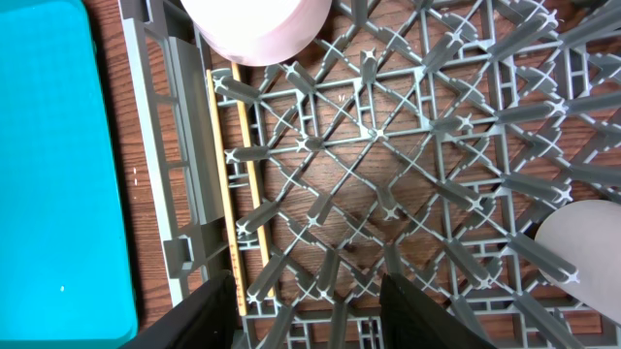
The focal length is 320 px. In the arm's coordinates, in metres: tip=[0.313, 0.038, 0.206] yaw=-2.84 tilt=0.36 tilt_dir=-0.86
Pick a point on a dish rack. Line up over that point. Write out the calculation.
Dish rack: at (522, 77)
Spot straight below the gripper: (341, 188)
Error right in the picture ≈ 0.148 m
Error up in the picture ≈ 0.098 m
Picture right, in the arm's axes = (cos(yaw), sin(yaw)) = (cos(-2.84), sin(-2.84)) = (-0.955, -0.297)
Picture up, in the arm's axes = (-sin(yaw), cos(yaw)) = (0.297, -0.955)
Move = error right * picture right + error up * picture up = 0.148 * (-0.955, -0.297) + 0.098 * (0.297, -0.955) = (-0.112, -0.138) m
Goal = tip + move = (0.313, 0.038) + (-0.112, -0.138) = (0.201, -0.100) m
Distance to move = sqrt((-0.112)^2 + (-0.138)^2) = 0.178 m
Lined up before moving (within 0.02 m)? 0.178 >= 0.02, so no
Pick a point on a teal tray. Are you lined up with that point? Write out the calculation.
Teal tray: at (68, 306)
Spot straight below the gripper: (341, 188)
Error right in the picture ≈ -0.322 m
Error up in the picture ≈ -0.154 m
Picture right, in the arm's axes = (cos(yaw), sin(yaw)) = (cos(-2.84), sin(-2.84)) = (-0.955, -0.297)
Picture up, in the arm's axes = (-sin(yaw), cos(yaw)) = (0.297, -0.955)
Move = error right * picture right + error up * picture up = -0.322 * (-0.955, -0.297) + (-0.154) * (0.297, -0.955) = (0.262, 0.243) m
Goal = tip + move = (0.313, 0.038) + (0.262, 0.243) = (0.575, 0.281) m
Distance to move = sqrt(0.262^2 + 0.243^2) = 0.357 m
Lined up (within 0.02 m)? 0.357 >= 0.02, so no
